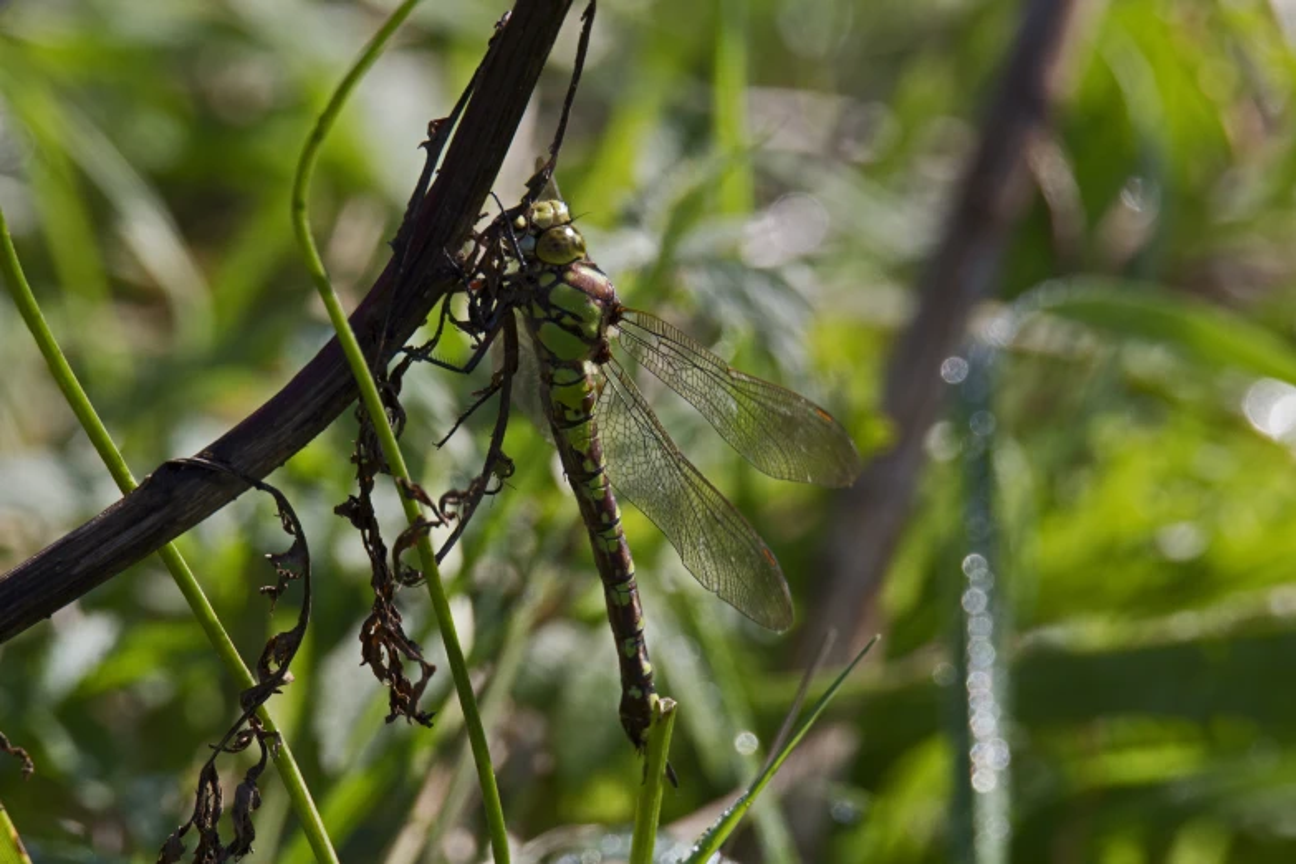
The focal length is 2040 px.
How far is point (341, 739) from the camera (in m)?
0.246
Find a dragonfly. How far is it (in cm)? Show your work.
Position in the image: (638, 437)
Endpoints: (523, 199), (767, 626)
Apparent size = sqrt((767 - 523)**2 + (626 - 199)**2) = 492 px
Physical size ~ 6.1 cm
Depth = focal length * physical size / apparent size = 2040 * 6.1 / 492 = 25.3 cm
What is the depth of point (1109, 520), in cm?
32.9
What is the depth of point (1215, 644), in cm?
30.1
